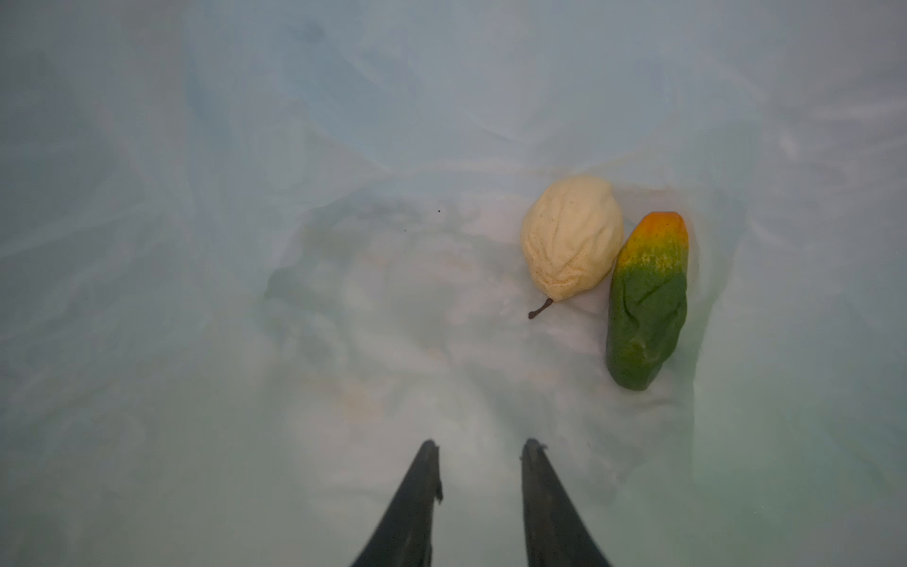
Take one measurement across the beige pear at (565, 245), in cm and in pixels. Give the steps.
Actual size ≈ 6.8 cm
Edges: (522, 250), (622, 239)
Apparent size = sqrt((622 - 522)^2 + (250 - 239)^2) = 101 px
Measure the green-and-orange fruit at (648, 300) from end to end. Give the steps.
Actual size ≈ 11.9 cm
Edges: (642, 390), (655, 212)
Apparent size = sqrt((655 - 642)^2 + (390 - 212)^2) = 178 px
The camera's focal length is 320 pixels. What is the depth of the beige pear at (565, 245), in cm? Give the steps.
Distance = focal length * actual size / apparent size = 320 * 6.8 / 101 = 21.5 cm
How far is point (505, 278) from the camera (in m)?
0.252
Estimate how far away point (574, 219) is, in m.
0.210
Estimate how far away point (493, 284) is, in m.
0.248
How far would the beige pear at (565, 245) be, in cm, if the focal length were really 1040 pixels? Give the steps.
Distance = focal length * actual size / apparent size = 1040 * 6.8 / 101 = 70.0 cm
